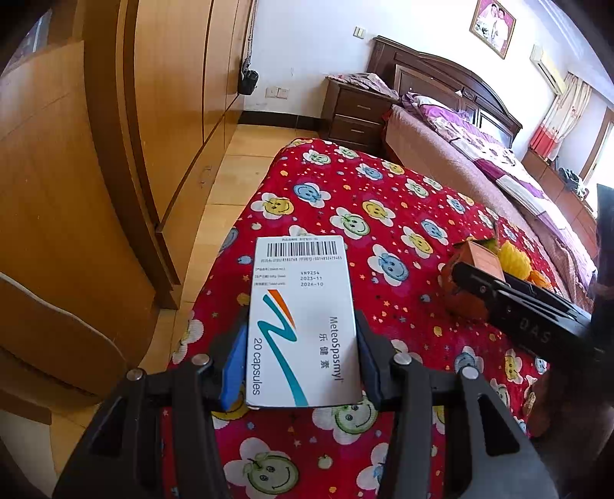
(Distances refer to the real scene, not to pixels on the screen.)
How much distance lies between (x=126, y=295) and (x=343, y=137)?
1604 mm

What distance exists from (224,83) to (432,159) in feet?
3.518

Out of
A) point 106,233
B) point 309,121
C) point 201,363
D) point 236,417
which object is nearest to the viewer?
point 201,363

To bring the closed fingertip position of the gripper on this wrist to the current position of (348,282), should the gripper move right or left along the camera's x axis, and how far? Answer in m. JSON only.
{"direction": "right", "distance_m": 0.022}

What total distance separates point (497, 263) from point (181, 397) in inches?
9.22

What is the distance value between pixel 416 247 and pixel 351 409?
16.3 cm

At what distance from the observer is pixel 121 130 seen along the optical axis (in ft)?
0.782

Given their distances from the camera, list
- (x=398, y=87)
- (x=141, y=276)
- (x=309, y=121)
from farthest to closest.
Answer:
(x=309, y=121) > (x=398, y=87) > (x=141, y=276)

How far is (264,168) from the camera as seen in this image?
1.248m

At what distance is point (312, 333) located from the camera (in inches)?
3.88

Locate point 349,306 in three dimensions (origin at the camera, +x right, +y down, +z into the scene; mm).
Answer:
(21, 24, 106)

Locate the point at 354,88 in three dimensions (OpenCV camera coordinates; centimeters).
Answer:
(33.3, -109.3, 125.8)

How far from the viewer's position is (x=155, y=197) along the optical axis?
38.4 cm

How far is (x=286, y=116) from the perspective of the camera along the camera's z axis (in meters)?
1.670

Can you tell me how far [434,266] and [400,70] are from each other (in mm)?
1916

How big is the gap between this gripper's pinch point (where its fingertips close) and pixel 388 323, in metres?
0.067

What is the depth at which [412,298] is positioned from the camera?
6.86 inches

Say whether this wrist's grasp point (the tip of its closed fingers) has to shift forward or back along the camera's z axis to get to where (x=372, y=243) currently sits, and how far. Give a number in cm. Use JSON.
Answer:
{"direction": "forward", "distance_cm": 7.6}

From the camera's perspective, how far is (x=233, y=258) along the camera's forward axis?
0.540ft

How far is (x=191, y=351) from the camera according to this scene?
118 millimetres

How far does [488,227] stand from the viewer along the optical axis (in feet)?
0.957

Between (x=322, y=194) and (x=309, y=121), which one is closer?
(x=322, y=194)

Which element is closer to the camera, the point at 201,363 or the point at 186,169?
the point at 201,363

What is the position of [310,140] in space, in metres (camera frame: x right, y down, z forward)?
(0.009, -0.166, 0.318)

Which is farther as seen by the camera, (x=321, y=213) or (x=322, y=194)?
(x=322, y=194)

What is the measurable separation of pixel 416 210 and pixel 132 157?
0.438 meters

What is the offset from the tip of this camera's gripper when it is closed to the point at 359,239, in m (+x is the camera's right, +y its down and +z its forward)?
(0.049, -0.047, 0.075)
